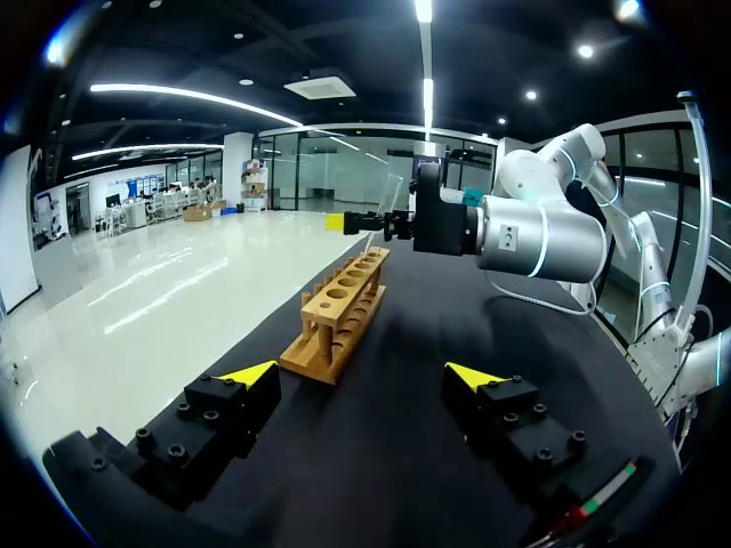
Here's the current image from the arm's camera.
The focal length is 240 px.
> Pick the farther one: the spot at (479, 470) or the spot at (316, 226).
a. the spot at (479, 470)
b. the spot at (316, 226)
b
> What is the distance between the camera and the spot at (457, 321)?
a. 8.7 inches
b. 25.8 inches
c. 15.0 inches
c
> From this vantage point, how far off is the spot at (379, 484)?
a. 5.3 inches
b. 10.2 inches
a
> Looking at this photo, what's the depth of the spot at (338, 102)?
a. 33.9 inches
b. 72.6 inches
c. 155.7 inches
c
